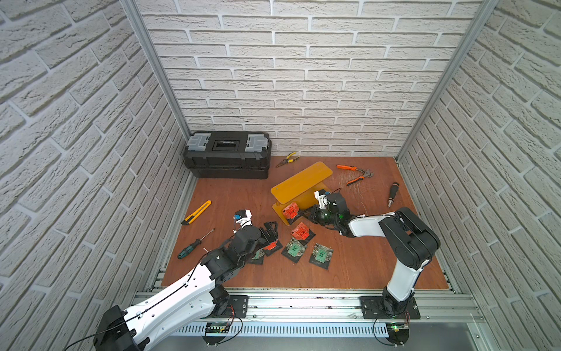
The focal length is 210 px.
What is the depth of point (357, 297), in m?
0.799
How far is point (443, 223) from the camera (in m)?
0.918
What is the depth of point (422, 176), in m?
1.068
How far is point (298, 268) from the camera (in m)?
0.844
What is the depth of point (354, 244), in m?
0.909
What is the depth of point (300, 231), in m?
0.941
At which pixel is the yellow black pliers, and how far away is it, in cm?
(282, 163), 119.8 cm
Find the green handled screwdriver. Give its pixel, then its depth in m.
(187, 250), 0.862 m
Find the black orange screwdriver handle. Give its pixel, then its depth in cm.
(395, 186), 108.0 cm
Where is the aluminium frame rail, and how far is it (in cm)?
(263, 308), 76.8 cm
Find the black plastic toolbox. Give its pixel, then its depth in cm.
(242, 155), 99.8 cm
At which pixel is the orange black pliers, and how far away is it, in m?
(367, 173), 1.145 m
